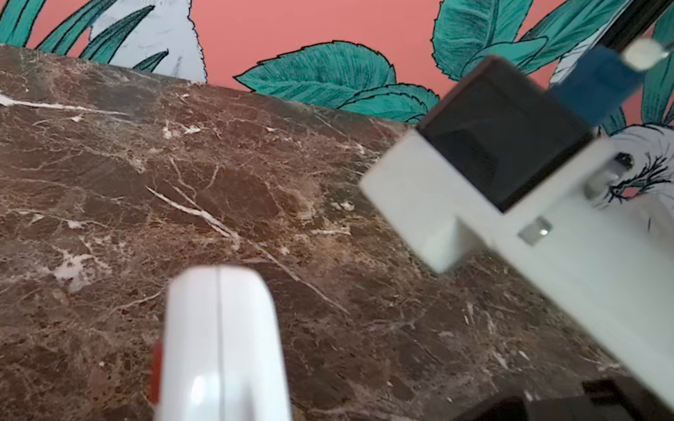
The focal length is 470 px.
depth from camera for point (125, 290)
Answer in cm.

Estimated at 25.6 cm.

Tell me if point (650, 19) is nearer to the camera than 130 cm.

yes

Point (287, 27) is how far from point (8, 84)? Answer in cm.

Around 31.6 cm.

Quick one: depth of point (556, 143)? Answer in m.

Somewhere near 0.120 m.

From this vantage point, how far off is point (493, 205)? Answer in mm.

That's 124 mm.

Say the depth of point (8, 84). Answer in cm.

About 32.2 cm from the camera.

